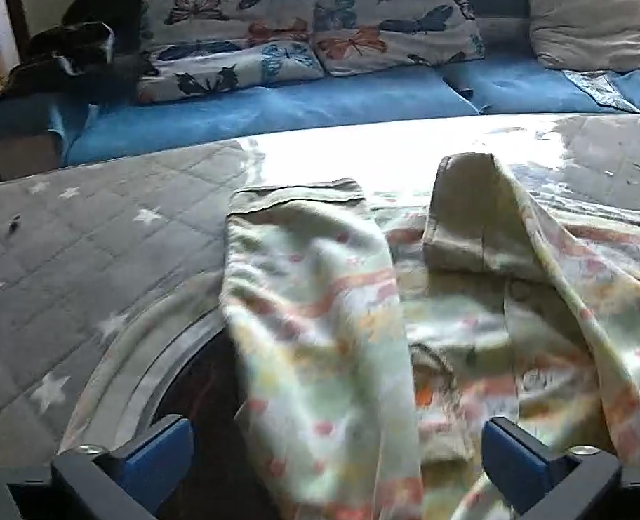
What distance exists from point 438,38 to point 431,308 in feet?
5.293

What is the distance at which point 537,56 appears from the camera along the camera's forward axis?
5.572 ft

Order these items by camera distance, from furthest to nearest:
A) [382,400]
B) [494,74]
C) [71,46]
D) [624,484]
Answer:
[494,74], [71,46], [382,400], [624,484]

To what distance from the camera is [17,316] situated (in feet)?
1.044

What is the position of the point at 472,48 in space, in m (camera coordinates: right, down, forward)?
(0.528, -0.754, 1.678)

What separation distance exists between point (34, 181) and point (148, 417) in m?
0.348

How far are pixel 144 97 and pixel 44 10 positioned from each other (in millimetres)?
724

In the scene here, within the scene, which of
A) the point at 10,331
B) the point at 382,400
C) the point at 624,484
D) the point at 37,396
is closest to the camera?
the point at 624,484

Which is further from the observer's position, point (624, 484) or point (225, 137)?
point (225, 137)

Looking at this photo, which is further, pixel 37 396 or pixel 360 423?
pixel 37 396

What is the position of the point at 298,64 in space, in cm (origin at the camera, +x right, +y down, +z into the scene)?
(-7.0, -61.6, 156.1)

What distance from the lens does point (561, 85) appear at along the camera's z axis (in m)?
1.461

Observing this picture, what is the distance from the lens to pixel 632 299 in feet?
0.873

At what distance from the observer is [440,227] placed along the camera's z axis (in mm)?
340

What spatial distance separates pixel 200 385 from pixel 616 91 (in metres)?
1.709

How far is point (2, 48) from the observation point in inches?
124.90

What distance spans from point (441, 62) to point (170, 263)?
5.115 feet

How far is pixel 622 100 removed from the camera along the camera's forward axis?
4.578 ft

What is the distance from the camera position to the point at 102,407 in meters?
0.255

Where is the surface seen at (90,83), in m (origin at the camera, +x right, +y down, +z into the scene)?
(-0.625, -0.489, 1.269)

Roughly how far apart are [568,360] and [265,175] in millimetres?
285

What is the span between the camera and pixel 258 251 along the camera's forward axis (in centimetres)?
33.7
